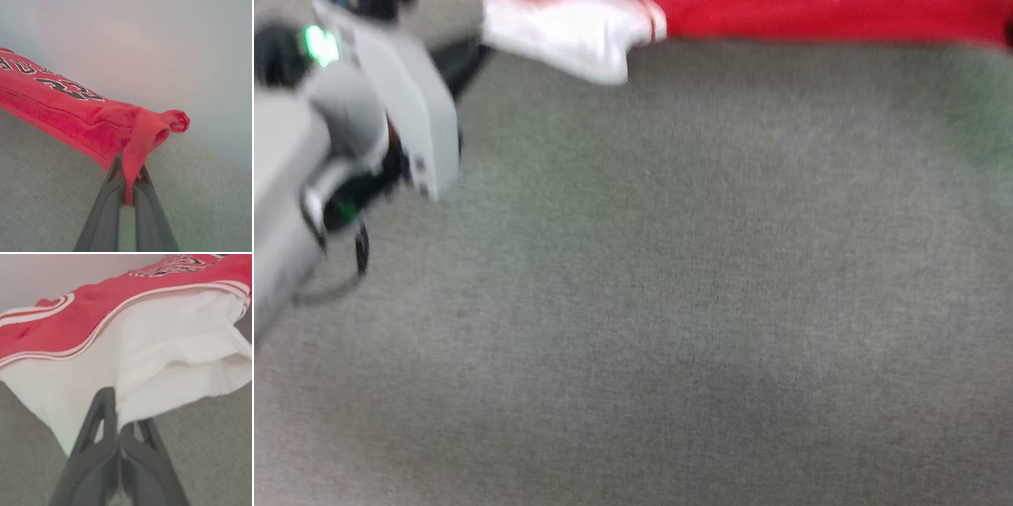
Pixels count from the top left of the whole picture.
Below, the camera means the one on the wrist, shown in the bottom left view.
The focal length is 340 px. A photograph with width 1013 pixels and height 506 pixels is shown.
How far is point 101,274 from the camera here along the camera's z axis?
0.472 metres

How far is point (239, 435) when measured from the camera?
23.2cm

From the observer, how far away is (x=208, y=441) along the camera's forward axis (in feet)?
0.759

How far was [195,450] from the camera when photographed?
22.9 cm
